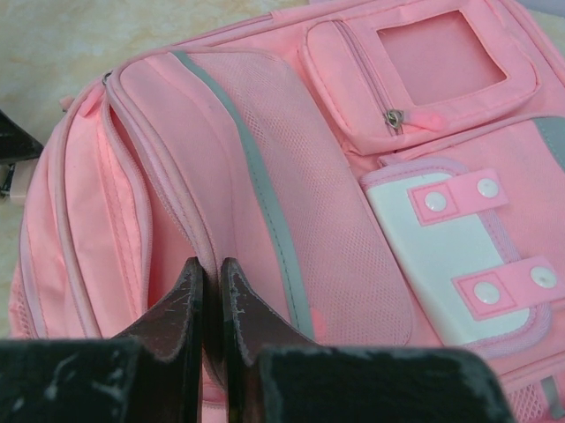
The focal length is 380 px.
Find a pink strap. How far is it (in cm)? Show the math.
Location: (519, 285)
Opposite edges: (465, 300), (557, 275)
Apparent span = √((557 − 465)² + (300 − 275)²) = 95 px
True span ≈ 5.4 cm
Distance from the camera = focal length × true span ÷ apparent span = 380 × 5.4 ÷ 95 = 21.6 cm
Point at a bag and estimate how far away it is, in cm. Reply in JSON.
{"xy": [350, 144], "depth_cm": 25.7}
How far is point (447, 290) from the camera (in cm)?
21.1
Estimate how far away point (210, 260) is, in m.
0.138
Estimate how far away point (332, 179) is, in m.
0.224
